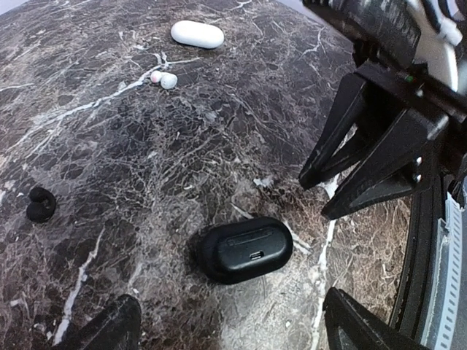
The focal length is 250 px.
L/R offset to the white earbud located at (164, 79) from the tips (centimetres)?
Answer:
Left 6.4 centimetres.
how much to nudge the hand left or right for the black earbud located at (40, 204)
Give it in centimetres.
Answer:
Left 13.2 centimetres.
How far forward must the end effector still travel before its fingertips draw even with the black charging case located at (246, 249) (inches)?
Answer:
2.2 inches.
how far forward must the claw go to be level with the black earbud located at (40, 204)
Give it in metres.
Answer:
0.056 metres.
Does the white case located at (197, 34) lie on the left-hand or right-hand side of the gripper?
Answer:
Left.
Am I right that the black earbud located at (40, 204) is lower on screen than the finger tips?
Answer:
No.
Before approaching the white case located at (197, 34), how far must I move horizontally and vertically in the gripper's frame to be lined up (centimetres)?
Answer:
Left 4.0 centimetres / up 13.5 centimetres.
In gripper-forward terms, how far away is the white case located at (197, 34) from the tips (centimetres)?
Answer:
25.3 centimetres.
